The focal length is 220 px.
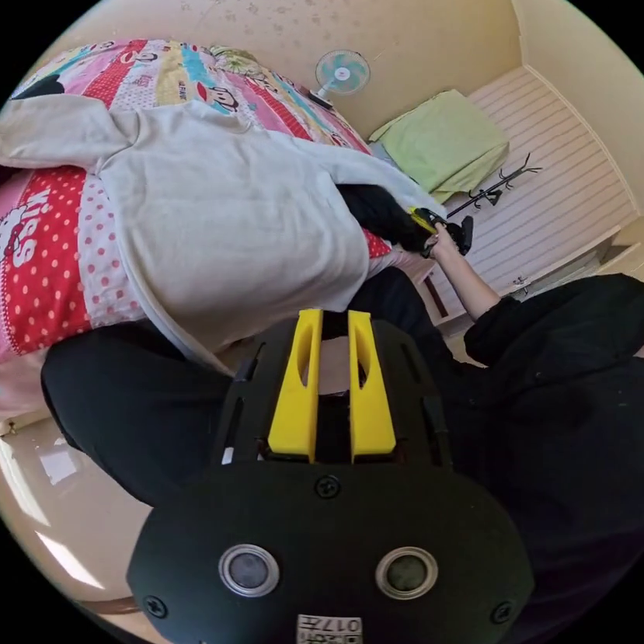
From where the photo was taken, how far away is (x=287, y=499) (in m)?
0.044

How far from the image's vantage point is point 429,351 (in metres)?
0.464

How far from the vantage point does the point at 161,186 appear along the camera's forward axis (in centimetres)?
23.3

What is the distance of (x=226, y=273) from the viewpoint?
28.8cm

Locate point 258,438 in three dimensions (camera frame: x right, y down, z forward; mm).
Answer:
(-21, 38, 64)

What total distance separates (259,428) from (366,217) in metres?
0.606

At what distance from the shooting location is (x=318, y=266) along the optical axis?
1.383 feet

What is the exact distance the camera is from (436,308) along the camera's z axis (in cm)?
279.2

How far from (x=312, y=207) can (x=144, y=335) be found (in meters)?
0.399

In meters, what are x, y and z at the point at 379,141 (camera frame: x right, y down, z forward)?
(0.637, -2.102, 1.982)

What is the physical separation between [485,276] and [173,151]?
297.4cm

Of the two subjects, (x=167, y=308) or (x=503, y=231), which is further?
(x=503, y=231)

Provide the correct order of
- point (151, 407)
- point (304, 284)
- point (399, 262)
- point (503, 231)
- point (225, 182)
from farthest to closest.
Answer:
point (503, 231), point (399, 262), point (304, 284), point (225, 182), point (151, 407)

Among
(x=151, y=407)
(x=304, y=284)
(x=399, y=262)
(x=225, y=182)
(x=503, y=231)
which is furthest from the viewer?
(x=503, y=231)

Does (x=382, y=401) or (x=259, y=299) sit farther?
(x=259, y=299)

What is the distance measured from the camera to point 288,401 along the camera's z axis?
76mm

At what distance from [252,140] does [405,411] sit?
65.5 centimetres

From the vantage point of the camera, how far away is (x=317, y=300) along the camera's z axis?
52.4 centimetres

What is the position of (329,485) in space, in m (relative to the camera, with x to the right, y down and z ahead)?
(0.001, 0.043, 0.049)

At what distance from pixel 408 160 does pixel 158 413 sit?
271.2 cm

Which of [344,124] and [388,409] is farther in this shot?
[344,124]

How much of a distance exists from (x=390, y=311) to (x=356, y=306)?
10.1cm

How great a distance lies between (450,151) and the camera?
162.4 cm
